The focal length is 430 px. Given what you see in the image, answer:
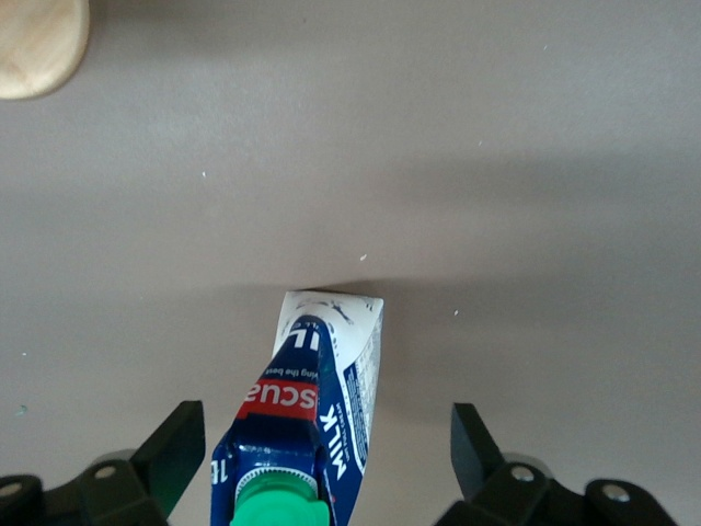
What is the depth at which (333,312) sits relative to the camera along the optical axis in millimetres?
241

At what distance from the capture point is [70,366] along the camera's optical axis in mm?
359

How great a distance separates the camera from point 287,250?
0.321m

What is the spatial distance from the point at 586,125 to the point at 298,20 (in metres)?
0.206

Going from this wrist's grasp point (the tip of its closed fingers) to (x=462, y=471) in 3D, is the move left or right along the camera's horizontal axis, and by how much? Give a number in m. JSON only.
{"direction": "right", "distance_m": 0.045}

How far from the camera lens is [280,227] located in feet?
1.038

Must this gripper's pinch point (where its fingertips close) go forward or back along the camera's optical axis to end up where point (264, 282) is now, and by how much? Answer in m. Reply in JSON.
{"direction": "forward", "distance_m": 0.165}

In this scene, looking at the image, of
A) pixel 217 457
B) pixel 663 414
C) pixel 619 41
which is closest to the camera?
pixel 217 457

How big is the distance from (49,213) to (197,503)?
286mm

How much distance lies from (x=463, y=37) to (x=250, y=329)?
26.1 cm

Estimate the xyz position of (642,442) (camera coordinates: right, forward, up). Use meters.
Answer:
(0.242, 0.353, -0.146)

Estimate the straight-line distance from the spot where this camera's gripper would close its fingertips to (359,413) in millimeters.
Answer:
85

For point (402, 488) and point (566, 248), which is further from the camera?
point (402, 488)

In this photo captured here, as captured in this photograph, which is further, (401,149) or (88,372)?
(88,372)

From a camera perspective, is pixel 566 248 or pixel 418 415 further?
pixel 418 415

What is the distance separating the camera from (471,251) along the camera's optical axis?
1.031 ft

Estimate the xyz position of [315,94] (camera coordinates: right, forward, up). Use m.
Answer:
(-0.026, 0.289, 0.118)

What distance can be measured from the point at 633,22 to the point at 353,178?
20.4 centimetres

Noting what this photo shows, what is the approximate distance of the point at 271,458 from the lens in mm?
156

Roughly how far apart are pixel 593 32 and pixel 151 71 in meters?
0.295

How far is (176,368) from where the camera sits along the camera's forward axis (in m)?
0.354

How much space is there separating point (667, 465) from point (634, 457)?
0.029 m

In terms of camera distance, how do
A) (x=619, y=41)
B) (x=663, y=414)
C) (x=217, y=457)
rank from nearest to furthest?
(x=217, y=457), (x=619, y=41), (x=663, y=414)

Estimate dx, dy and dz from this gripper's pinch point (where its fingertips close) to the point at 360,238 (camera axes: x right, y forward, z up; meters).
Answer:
(0.015, 0.151, 0.084)

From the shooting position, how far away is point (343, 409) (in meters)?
0.224

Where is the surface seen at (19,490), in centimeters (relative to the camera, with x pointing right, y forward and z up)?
(-7.9, 10.0, -5.3)

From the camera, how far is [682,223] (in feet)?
0.988
